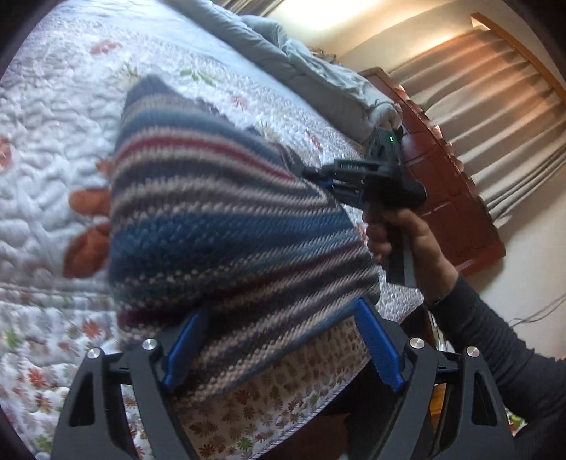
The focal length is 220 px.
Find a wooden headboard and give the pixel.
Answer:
(453, 198)

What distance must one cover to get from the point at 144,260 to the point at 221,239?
4.3 cm

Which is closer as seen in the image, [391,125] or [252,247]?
[252,247]

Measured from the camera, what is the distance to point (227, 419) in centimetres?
11.8

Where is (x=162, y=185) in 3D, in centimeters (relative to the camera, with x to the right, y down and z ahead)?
(-6.1, -2.9, 9.6)

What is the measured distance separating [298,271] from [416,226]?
0.157 metres

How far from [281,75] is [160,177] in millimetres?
954

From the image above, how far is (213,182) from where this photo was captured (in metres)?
0.121

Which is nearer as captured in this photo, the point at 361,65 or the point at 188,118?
the point at 188,118

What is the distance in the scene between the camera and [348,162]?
0.249 m

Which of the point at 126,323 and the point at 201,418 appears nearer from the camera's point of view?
the point at 126,323

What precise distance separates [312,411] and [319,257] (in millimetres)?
173

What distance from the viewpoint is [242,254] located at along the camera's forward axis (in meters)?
0.123

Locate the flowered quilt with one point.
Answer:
(53, 142)

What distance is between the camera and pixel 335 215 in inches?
9.20

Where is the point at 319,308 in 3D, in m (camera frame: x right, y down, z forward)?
(0.031, 0.055, 0.170)

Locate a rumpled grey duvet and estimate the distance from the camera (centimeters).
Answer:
(311, 81), 77.8 centimeters

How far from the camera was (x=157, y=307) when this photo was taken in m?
0.088

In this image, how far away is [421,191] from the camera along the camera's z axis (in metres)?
0.216

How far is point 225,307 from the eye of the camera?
11.7 centimetres

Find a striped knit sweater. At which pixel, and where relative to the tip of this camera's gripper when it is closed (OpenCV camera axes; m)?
(219,212), offset (-0.034, -0.051, -0.014)
